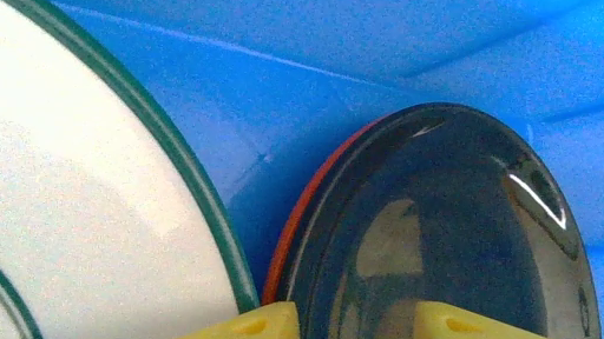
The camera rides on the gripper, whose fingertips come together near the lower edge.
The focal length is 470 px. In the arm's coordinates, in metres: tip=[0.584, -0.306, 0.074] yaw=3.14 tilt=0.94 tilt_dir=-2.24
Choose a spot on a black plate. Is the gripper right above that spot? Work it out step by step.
Black plate: pixel (440, 260)
Going straight down, the gripper lands at: (318, 320)
Error right in the image ~ 0.052 m
Error up in the image ~ 0.013 m
Image right, in the arm's axes = (cos(yaw), sin(yaw)) = (cos(3.14), sin(3.14)) = (-1.000, 0.002)
Image up, in the arm's axes = (-sin(yaw), cos(yaw)) = (-0.002, -1.000)
Move = error right * image right + error up * image up = 0.052 * (-1.000, 0.002) + 0.013 * (-0.002, -1.000) = (-0.052, -0.013) m
New position = tip + move = (0.584, -0.306) + (-0.052, -0.013) = (0.532, -0.319) m
Distance to move = sqrt((-0.052)**2 + (-0.013)**2) = 0.054 m
Lined up (within 0.02 m)? 0.054 >= 0.02, so no
